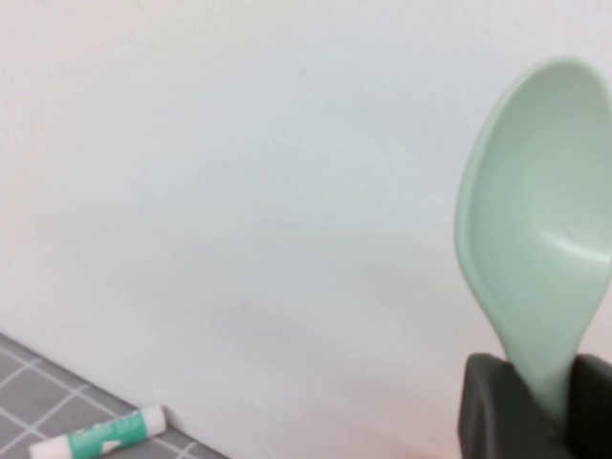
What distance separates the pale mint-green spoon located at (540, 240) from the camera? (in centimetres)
Looks like 12.7 cm.
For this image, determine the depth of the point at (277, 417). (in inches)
Close to 14.3 in.
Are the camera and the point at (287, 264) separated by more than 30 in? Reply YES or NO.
NO
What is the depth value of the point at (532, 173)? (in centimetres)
12.7 cm from the camera.
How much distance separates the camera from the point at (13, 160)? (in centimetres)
Maybe 37.7 cm.
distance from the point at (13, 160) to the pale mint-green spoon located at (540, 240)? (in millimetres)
About 350 mm.
